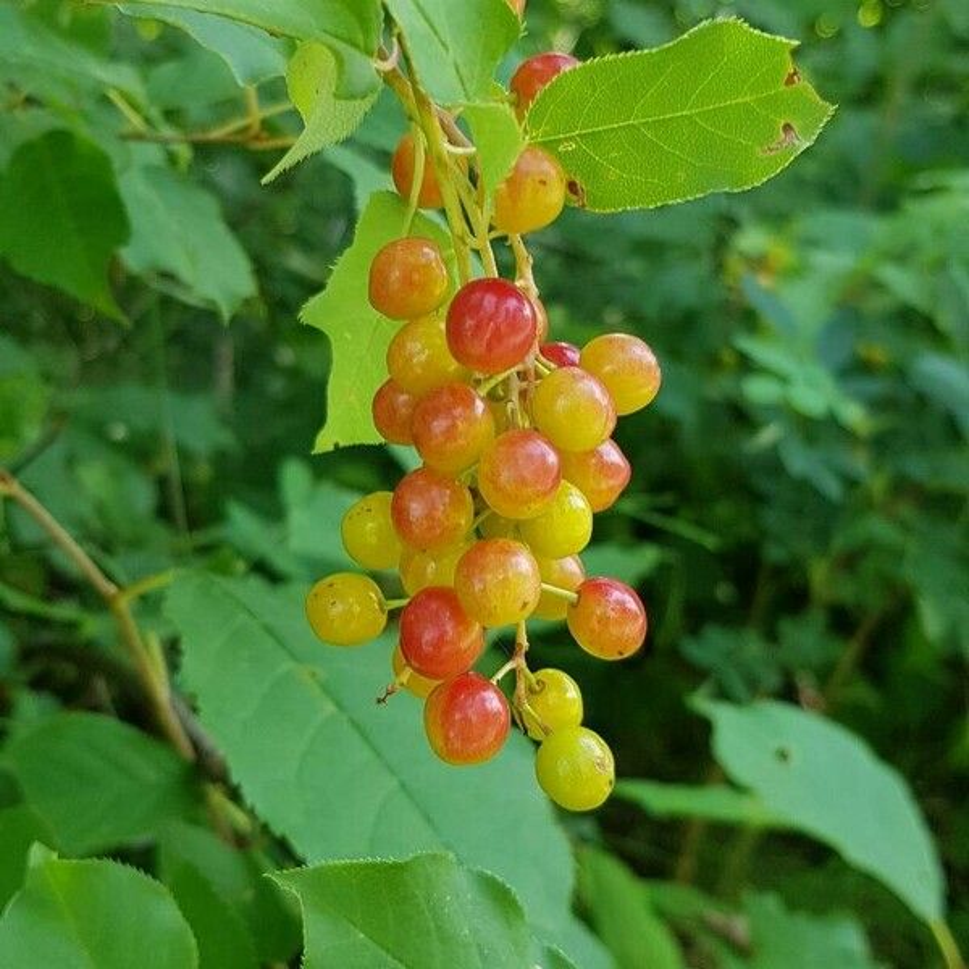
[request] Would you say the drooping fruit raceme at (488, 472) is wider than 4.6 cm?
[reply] No
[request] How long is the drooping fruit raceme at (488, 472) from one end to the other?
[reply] Approximately 8.0 cm
